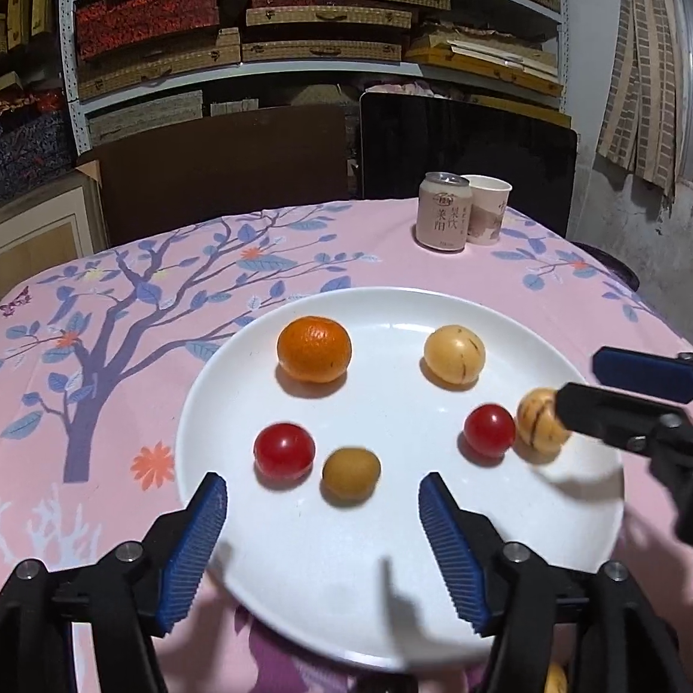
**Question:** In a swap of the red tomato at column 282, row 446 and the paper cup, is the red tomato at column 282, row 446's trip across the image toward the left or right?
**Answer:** right

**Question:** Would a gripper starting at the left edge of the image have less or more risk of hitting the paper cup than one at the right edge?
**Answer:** less

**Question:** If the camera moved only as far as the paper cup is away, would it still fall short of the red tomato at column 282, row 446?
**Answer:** no

